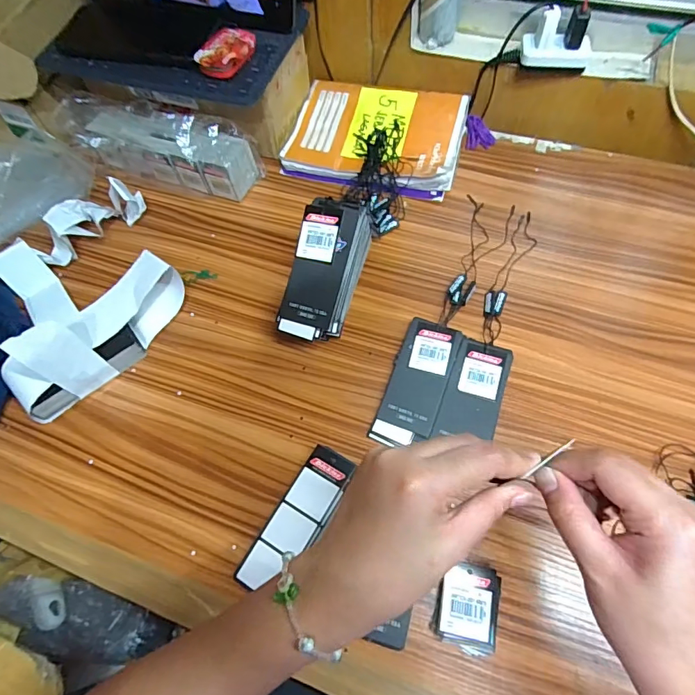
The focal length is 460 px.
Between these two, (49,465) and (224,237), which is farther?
(224,237)

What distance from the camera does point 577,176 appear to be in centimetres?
53.7

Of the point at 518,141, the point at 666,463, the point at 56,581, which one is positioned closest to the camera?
the point at 666,463

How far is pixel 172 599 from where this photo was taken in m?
0.363

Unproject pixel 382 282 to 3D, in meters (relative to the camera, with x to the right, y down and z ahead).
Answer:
(0.037, -0.068, 0.481)

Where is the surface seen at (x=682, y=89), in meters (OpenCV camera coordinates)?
(0.356, -0.275, 0.487)

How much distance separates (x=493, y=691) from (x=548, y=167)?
52.7cm

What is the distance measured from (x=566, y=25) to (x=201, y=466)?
58.3cm

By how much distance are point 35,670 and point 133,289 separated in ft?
1.045

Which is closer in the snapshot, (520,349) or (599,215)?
(520,349)

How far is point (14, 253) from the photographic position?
0.478 metres

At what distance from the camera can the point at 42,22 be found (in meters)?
0.518

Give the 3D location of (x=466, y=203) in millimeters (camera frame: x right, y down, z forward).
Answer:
(137, -165, 524)

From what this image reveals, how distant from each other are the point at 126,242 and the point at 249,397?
0.840 feet

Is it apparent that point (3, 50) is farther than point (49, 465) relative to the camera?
Yes

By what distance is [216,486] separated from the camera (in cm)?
40.2

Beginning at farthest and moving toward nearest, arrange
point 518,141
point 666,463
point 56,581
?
1. point 518,141
2. point 56,581
3. point 666,463

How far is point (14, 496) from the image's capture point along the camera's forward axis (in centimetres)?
40.7

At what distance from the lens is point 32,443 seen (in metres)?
0.430

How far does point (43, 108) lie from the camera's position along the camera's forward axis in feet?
1.810

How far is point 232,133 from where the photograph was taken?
1.674ft

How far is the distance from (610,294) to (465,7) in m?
0.376

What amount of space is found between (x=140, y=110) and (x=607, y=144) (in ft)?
1.808
